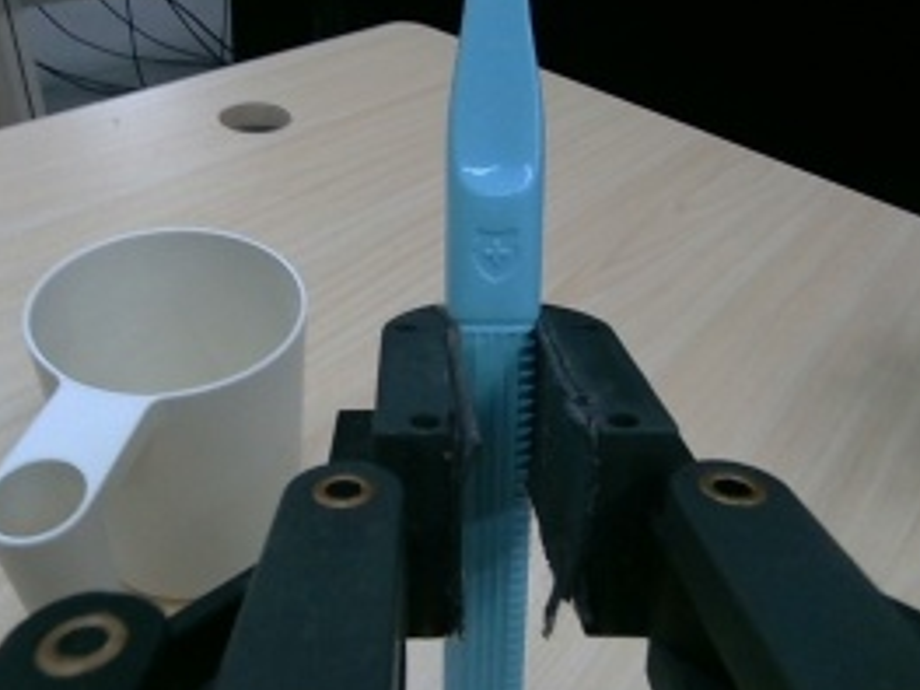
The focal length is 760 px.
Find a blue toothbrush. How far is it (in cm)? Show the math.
Position in the image: (494, 166)
Edge pixels: (447, 314), (535, 316)
Apparent size = √((535 - 447)² + (316 - 314)²) = 88 px
True size ≈ 1.1 cm
Distance from the camera = focal length × true size / apparent size = 760 × 1.1 / 88 = 9.5 cm
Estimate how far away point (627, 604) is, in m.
0.08
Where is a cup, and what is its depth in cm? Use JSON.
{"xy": [117, 320], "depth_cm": 23.8}
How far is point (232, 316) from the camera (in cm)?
25.1
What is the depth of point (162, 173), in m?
0.45
